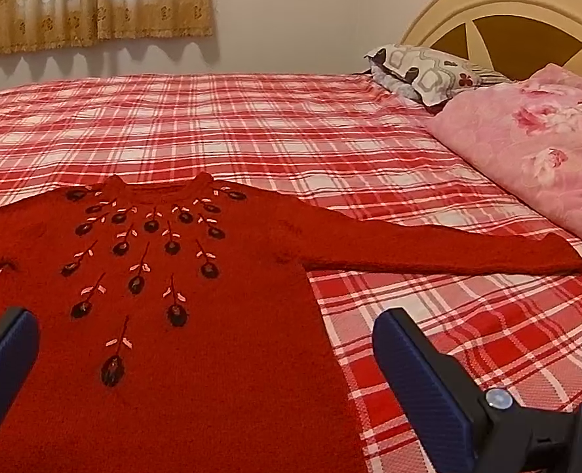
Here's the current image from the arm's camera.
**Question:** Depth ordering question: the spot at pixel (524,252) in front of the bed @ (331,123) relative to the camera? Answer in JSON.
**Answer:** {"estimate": true}

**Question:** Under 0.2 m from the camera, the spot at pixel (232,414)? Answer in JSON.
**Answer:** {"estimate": false}

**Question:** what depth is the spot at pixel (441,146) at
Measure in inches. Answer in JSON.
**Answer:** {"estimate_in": 36}

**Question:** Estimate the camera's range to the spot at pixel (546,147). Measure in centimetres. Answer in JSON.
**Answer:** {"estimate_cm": 68}

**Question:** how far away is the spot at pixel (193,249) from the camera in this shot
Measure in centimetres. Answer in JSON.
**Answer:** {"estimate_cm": 48}

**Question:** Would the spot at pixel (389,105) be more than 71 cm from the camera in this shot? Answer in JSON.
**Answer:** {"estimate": true}

